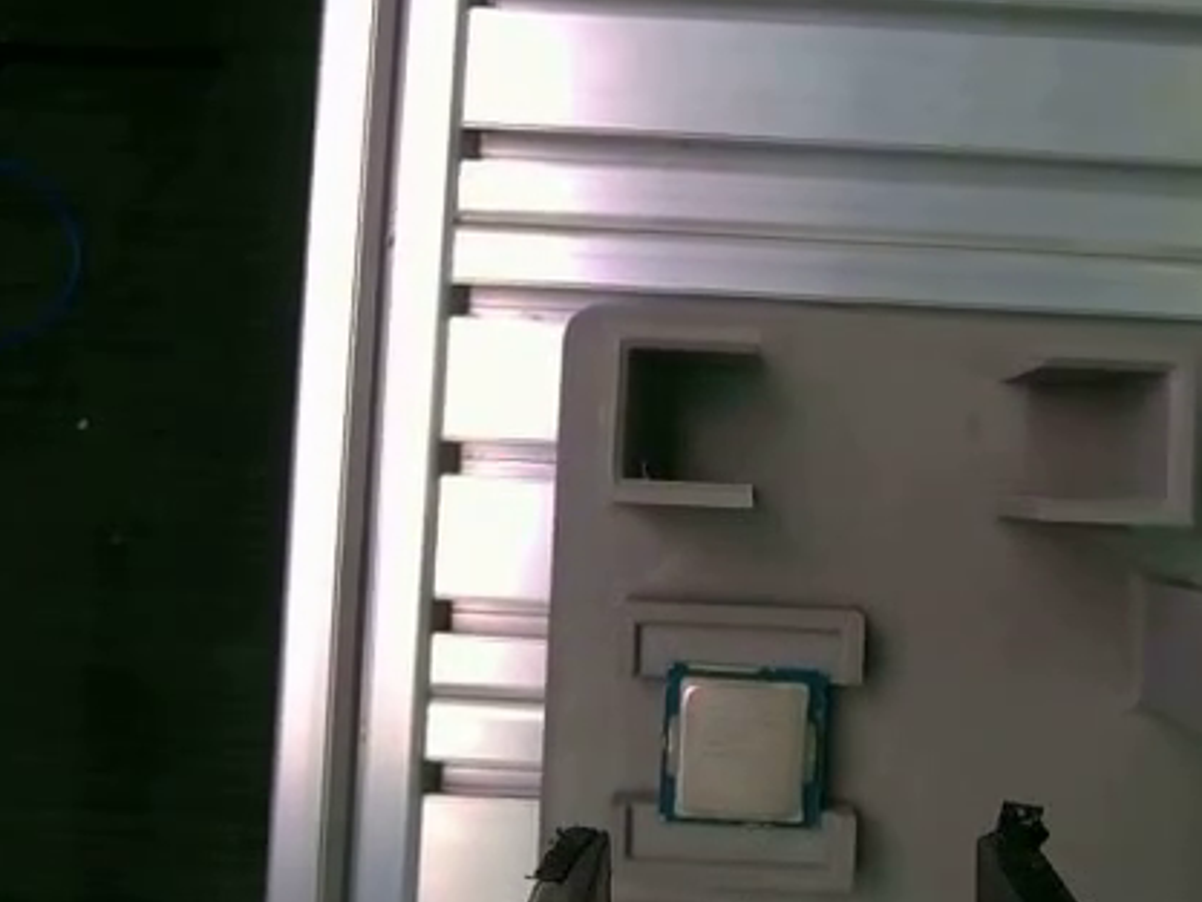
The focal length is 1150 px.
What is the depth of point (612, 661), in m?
0.279
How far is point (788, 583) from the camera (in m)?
0.280
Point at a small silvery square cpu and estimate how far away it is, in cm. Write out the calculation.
Pixel: (745, 724)
Edges: (663, 741), (824, 750)
Span in pixels = √((824 − 663)² + (750 − 741)²) = 161 px
True span ≈ 3.8 cm
Distance from the camera = focal length × true span ÷ span in pixels = 1150 × 3.8 ÷ 161 = 27.1 cm
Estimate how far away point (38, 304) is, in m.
1.150
